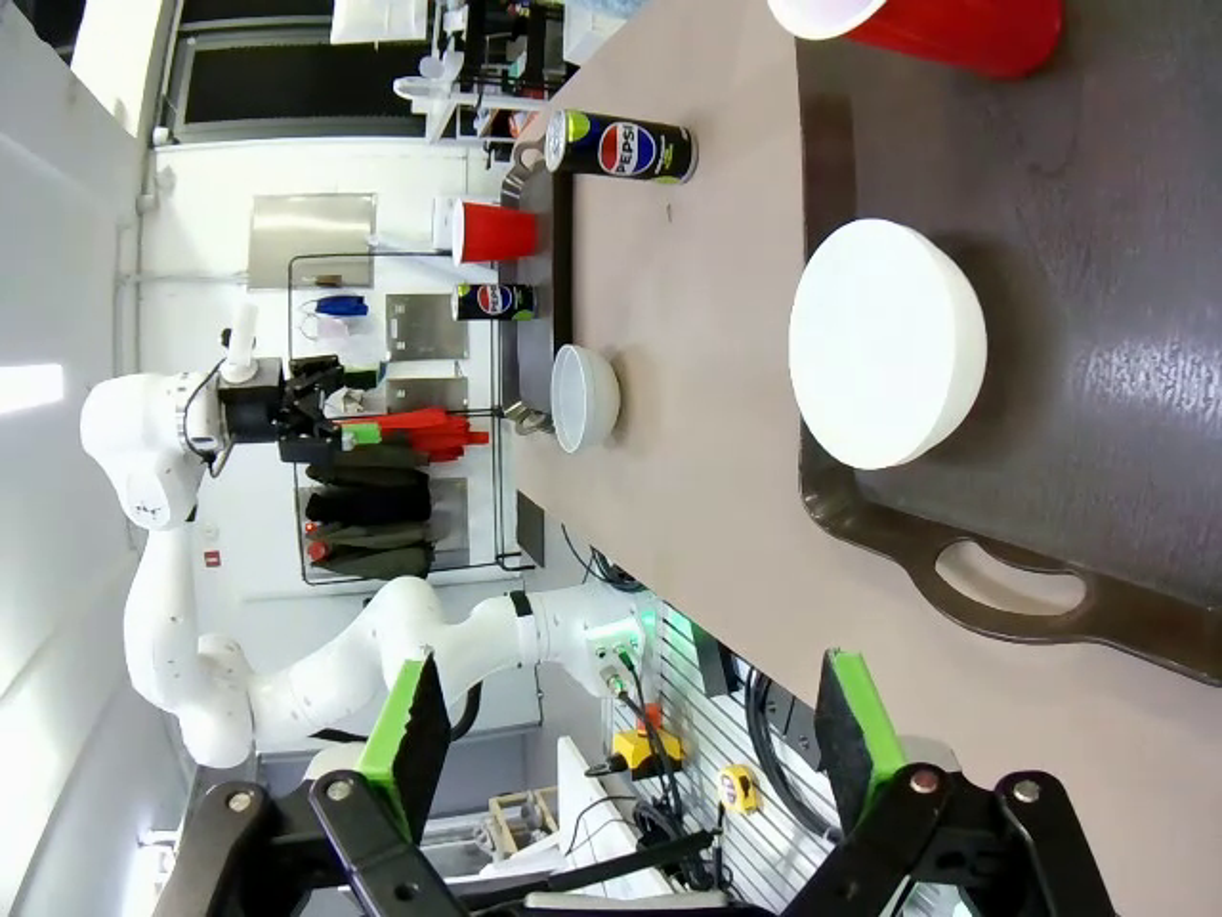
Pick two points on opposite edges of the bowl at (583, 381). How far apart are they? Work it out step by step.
Actual size ≈ 9.9 cm
Opposite edges: (585, 348), (585, 447)
Apparent size = 447 − 348 = 99 px
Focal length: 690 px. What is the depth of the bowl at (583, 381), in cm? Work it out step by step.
Distance from the camera = focal length × actual size / apparent size = 690 × 9.9 / 99 = 69.0 cm
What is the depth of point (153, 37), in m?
2.87
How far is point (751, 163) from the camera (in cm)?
45.1
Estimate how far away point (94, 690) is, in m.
2.55
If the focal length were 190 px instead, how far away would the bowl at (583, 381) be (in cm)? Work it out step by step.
Distance from the camera = focal length × actual size / apparent size = 190 × 9.9 / 99 = 19.0 cm
